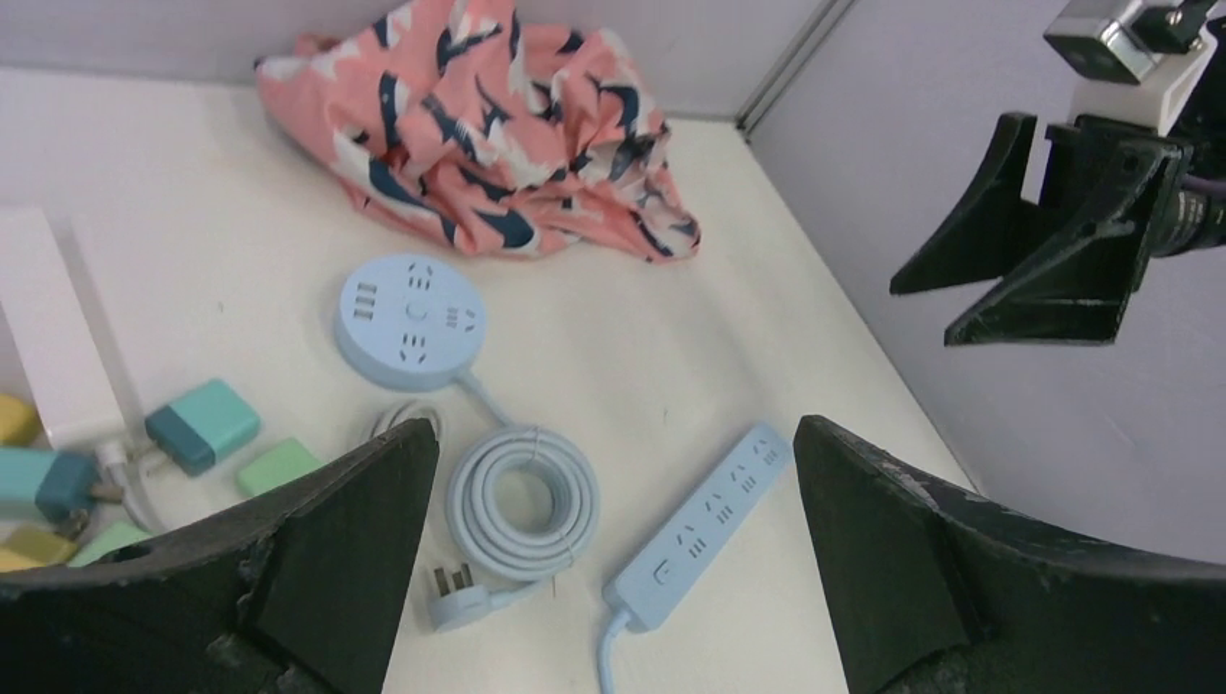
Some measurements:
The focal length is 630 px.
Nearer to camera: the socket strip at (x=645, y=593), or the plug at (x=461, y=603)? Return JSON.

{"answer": "plug"}

